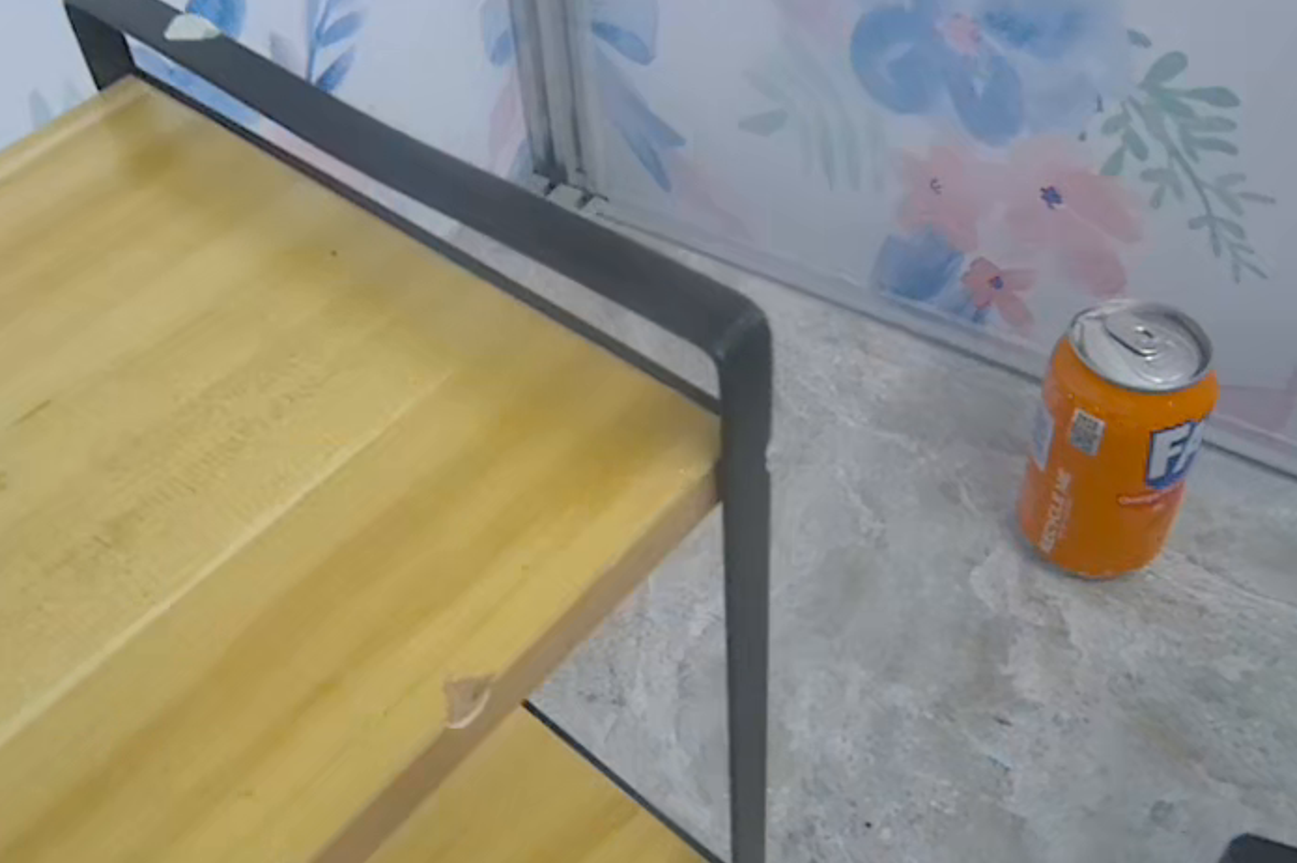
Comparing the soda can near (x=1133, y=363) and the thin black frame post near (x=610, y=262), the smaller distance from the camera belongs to the thin black frame post.
